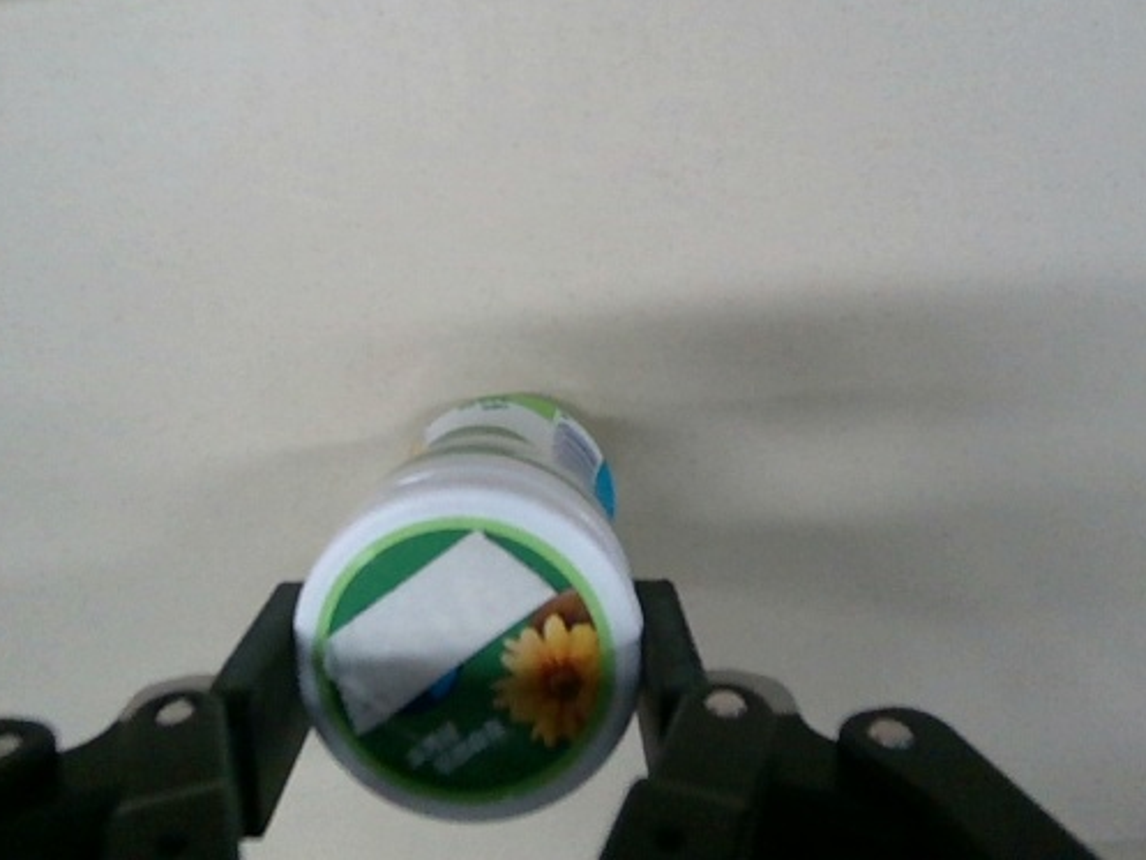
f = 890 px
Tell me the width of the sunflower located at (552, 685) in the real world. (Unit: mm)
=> 14 mm
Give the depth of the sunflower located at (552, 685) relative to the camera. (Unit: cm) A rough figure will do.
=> 14 cm
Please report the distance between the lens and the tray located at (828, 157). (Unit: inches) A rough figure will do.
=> 8 in
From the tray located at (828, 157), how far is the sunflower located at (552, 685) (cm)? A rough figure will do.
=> 14 cm
